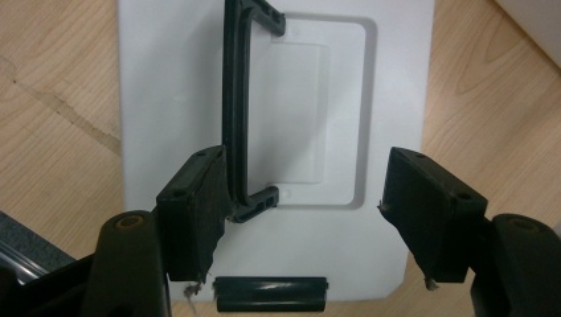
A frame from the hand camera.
The point at <192, 190> has a depth from the camera of 7.3 centimeters.
The point at <459, 206> has a depth from the camera of 7.0 centimeters.
The point at <351, 159> has a depth from the camera of 17.3 centimeters.
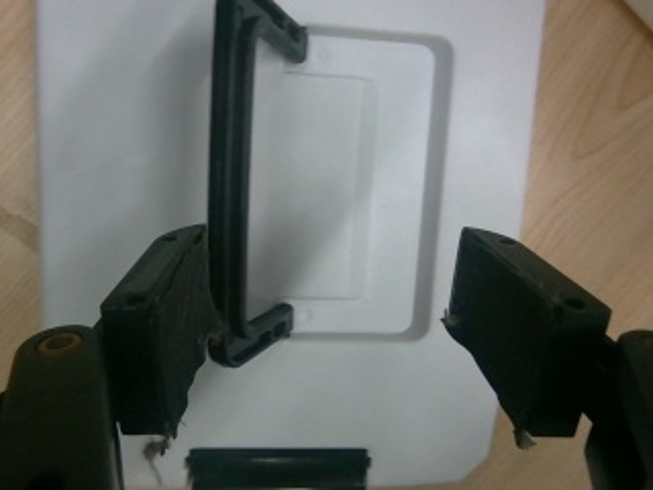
The point at <352, 388> has a depth from the camera of 17.2 centimeters.
The point at <221, 213> has a depth from the camera of 9.8 centimeters.
The point at <392, 80> has a depth from the camera of 16.1 centimeters.
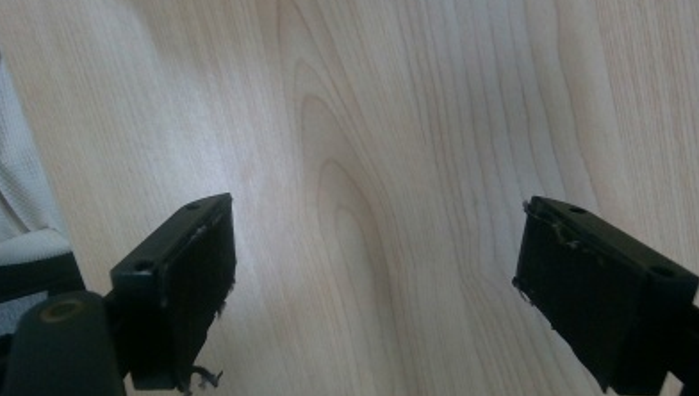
The point at <330, 66> has a depth from the camera of 17.0 centimeters.
The point at <514, 293> has a depth from the camera of 18.4 centimeters.
The point at <430, 66> has a depth from the camera of 17.2 centimeters.
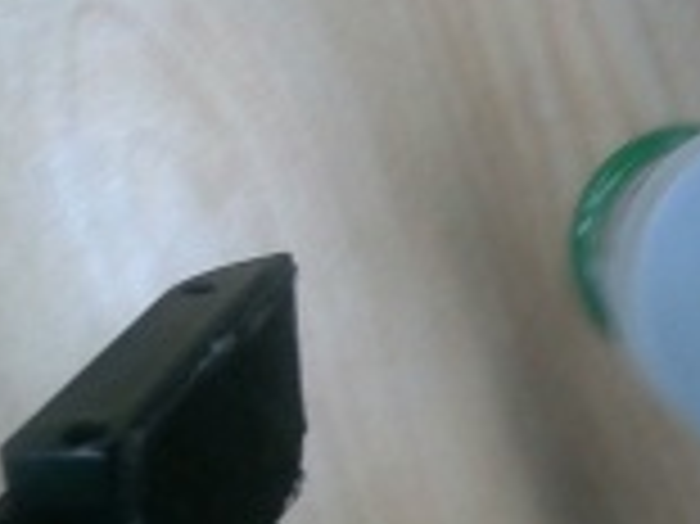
The point at <60, 508> has a depth from the camera of 7.0 centimeters.
The point at <544, 79> has a depth from the camera of 15.6 centimeters.
The point at <164, 286> has a depth from the camera of 16.4 centimeters.
